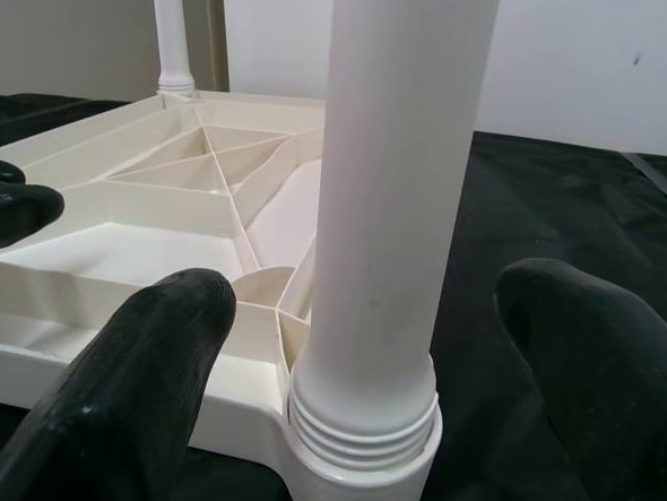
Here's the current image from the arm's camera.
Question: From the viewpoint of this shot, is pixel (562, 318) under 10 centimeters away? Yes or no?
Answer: yes

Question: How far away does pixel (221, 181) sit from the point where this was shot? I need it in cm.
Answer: The camera is 38.4 centimeters from pixel (221, 181).

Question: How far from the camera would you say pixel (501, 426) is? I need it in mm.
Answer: 176 millimeters or so.

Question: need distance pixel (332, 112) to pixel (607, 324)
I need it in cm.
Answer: About 7.1 centimeters.

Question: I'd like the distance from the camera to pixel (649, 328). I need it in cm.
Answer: About 6.7 centimeters.

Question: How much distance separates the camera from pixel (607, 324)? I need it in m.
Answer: Roughly 0.070 meters from the viewpoint.

